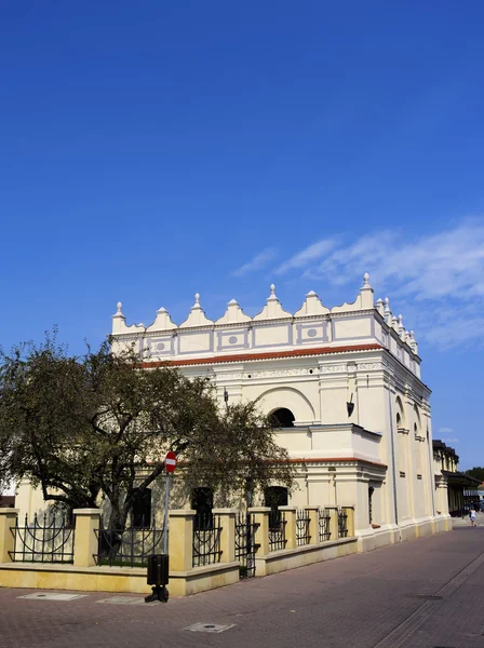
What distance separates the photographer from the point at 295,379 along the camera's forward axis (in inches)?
1405

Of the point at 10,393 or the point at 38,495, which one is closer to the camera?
the point at 10,393

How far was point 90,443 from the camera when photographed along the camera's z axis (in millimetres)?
21219

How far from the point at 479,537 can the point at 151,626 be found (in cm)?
3195

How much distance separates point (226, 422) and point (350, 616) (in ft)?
37.9

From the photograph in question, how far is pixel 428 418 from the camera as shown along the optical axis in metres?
47.0

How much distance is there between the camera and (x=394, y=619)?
12.6m

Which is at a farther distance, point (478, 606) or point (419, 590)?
point (419, 590)

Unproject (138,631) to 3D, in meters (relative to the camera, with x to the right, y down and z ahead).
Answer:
(-1.70, 5.06, 11.37)

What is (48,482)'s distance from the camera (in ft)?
71.8

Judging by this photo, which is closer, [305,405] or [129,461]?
[129,461]

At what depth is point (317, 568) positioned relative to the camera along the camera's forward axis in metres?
21.5

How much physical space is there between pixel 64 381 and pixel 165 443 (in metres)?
5.79

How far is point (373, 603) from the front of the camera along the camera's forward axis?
1454 cm

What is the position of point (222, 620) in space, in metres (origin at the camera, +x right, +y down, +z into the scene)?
(-0.36, 5.30, 12.35)

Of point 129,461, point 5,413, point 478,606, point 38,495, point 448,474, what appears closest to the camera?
point 478,606

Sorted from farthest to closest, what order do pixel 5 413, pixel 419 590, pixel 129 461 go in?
pixel 129 461
pixel 5 413
pixel 419 590

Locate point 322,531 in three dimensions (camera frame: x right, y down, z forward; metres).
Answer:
(2.96, 7.66, 25.44)

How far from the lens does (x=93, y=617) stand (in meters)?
12.7

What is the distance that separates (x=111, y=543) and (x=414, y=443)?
28107 millimetres

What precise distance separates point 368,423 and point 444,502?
18139mm

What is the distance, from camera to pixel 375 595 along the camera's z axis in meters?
15.7

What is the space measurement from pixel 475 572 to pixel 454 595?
5.36 meters
